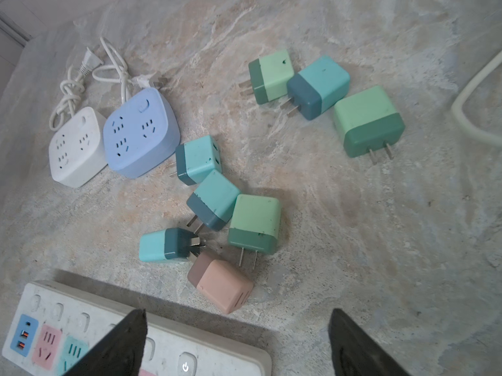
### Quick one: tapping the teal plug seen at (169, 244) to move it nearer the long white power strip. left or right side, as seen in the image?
Right.

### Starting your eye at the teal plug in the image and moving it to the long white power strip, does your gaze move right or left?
Left.

